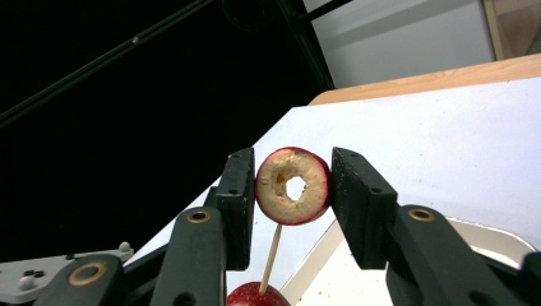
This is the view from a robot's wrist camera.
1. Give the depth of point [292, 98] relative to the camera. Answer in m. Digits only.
1.323
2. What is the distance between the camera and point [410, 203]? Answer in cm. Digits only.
26.0
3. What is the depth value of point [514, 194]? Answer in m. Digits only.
0.213
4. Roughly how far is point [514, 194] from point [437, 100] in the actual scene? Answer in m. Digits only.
0.189
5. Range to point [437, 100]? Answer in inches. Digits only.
14.5
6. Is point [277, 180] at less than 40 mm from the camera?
no
